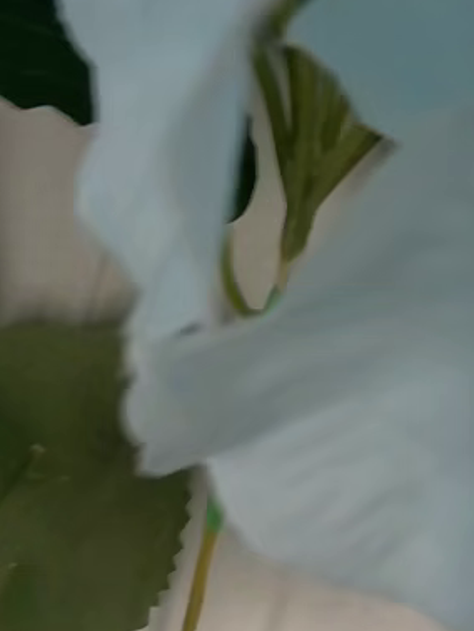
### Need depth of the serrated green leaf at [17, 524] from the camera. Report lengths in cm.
~15.4 cm

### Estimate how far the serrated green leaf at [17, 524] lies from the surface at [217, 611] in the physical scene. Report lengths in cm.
~5.3 cm

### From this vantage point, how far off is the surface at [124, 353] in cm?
~13.8 cm

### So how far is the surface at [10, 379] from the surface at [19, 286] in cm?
~2.1 cm

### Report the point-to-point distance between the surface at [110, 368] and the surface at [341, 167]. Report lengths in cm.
~6.2 cm

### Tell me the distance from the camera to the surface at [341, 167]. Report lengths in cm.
~12.8 cm

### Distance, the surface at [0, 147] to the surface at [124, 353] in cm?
~5.0 cm

